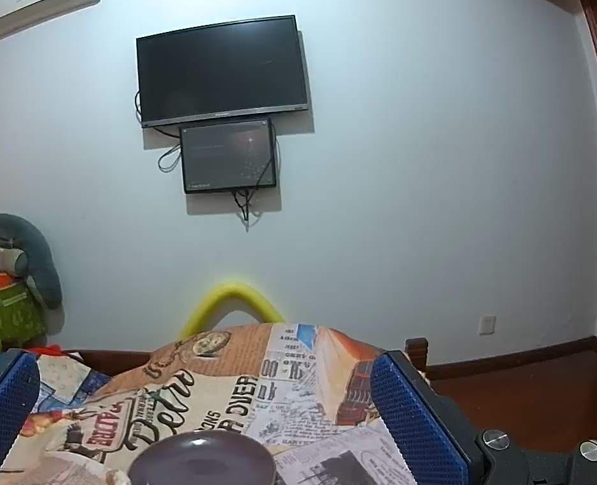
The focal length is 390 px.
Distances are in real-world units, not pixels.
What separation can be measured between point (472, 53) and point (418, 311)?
1.260 metres

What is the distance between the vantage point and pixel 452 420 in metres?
0.087

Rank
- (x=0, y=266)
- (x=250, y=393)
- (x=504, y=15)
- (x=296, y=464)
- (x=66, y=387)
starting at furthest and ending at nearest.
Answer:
1. (x=504, y=15)
2. (x=0, y=266)
3. (x=66, y=387)
4. (x=250, y=393)
5. (x=296, y=464)

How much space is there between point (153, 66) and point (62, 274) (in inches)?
44.10

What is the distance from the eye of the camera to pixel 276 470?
1.558 feet

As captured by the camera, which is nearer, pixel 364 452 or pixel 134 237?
pixel 364 452

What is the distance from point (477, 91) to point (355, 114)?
0.651m

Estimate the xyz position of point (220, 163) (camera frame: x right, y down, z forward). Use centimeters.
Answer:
(-31.8, -32.9, 161.1)

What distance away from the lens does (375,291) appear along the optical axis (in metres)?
1.779

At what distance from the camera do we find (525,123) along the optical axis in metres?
1.701

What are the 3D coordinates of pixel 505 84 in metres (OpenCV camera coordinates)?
(1.081, -0.757, 1.674)

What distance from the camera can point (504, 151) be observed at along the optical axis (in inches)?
67.49

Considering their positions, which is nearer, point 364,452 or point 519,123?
point 364,452

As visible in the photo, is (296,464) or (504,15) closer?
(296,464)

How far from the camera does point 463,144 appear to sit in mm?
1705

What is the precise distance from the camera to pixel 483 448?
0.076 m

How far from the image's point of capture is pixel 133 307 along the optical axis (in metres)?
1.756

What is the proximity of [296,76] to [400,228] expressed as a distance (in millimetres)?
790

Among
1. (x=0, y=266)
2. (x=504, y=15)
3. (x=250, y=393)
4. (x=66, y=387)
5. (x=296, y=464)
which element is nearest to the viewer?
(x=296, y=464)

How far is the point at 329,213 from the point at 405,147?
1.501ft

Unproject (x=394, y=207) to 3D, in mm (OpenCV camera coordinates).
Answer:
(434, -151, 1733)

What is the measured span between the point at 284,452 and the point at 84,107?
1.786 m

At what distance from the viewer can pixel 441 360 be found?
6.049 feet
